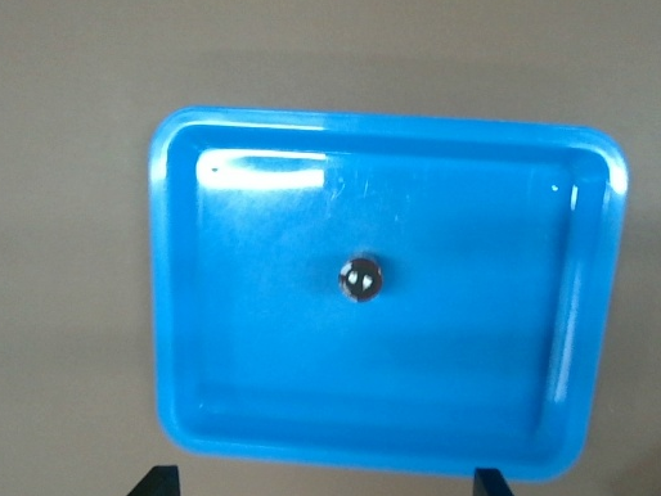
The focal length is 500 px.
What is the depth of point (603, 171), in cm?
34.0
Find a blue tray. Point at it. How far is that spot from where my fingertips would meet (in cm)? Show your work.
Where the fingertips would meet: pixel (326, 495), depth ≈ 16.4 cm
Blue tray: pixel (486, 224), depth ≈ 37.8 cm
Ahead = object depth - fingertip depth = 37.8 - 16.4 = 21.4 cm
Right of the fingertips ≈ 10.8 cm
Down from the fingertips ≈ -12.5 cm
Straight-line distance = sqrt(ahead^2 + right^2 + down^2) = sqrt(21.4^2 + 10.8^2 + (-12.5)^2) = 27.0 cm
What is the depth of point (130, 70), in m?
0.365
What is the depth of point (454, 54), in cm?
35.4
